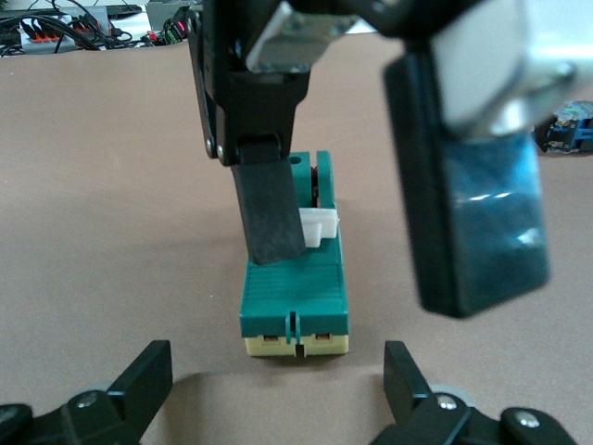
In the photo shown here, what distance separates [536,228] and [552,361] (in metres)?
0.11

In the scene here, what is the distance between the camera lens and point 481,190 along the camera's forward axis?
0.07 m

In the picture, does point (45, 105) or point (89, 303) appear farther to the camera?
point (45, 105)

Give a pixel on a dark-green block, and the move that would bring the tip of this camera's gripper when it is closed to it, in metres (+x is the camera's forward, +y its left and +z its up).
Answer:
[295,288], offset (-0.014, -0.009, 0.036)

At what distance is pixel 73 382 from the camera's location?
15.4cm

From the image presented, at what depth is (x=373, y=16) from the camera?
0.07m

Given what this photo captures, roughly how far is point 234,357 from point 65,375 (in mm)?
74

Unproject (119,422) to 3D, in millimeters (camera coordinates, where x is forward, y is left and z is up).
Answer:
(93, 47, -51)

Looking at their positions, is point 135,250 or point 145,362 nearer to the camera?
point 145,362

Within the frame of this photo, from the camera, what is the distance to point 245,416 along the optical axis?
0.458ft

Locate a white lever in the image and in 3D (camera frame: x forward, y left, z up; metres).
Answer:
(320, 223), at (0.165, -0.009, 0.001)

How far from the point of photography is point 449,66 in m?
0.07

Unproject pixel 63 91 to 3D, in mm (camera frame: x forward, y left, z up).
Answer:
(472, 313, 179)

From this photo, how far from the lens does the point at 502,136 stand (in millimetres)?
71

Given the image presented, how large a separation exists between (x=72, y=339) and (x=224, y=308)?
0.07 m

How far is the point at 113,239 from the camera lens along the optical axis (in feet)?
0.75

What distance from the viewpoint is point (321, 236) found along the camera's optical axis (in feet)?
0.55

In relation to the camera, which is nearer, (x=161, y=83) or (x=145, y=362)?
(x=145, y=362)

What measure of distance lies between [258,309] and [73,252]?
146mm
